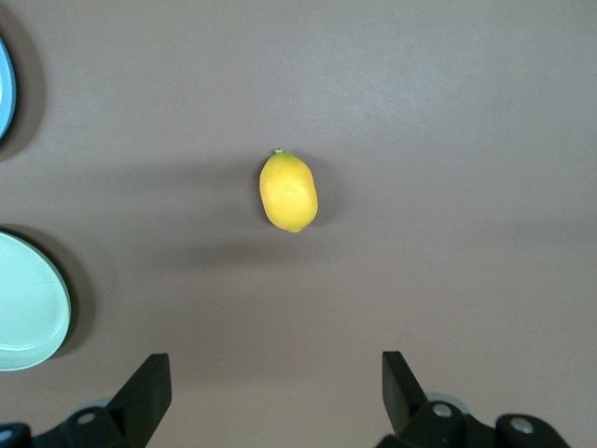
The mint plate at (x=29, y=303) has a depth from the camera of 47.2 cm.
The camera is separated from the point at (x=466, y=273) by 45.7 cm.
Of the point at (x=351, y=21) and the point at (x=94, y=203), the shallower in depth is the point at (x=351, y=21).
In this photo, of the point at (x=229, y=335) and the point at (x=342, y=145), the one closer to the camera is the point at (x=342, y=145).
